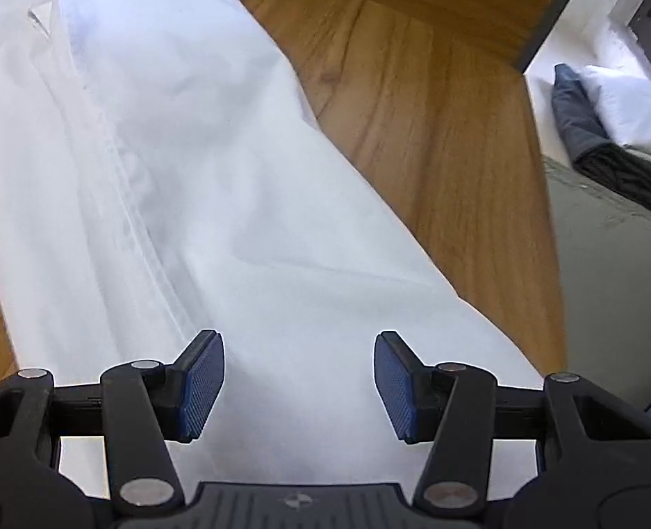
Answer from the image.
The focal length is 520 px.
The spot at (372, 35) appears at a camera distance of 47.2 cm.
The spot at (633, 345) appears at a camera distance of 94.4 cm.
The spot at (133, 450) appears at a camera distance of 7.0 cm.
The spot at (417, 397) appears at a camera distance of 10.6 cm.
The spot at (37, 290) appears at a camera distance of 19.0 cm.
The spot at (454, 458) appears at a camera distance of 7.0 cm.
